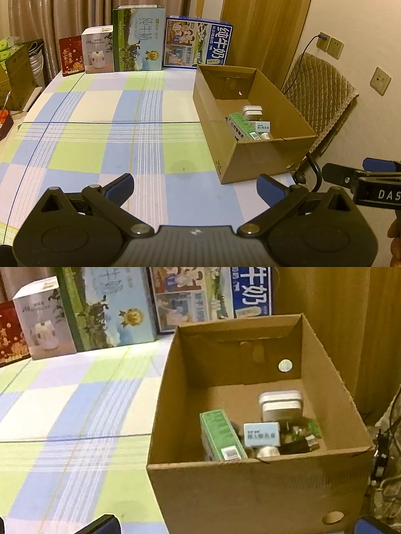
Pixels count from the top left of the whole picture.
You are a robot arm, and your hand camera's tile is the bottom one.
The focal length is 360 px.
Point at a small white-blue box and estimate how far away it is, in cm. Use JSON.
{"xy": [261, 433], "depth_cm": 40.3}
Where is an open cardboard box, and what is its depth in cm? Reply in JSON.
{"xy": [258, 489], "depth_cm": 34.0}
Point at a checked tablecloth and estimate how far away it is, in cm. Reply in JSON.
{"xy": [38, 432], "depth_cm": 59.2}
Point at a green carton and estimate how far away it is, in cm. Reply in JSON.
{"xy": [222, 436], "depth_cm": 40.7}
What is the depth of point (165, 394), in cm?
43.9
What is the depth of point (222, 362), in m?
0.614
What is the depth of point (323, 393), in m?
0.494
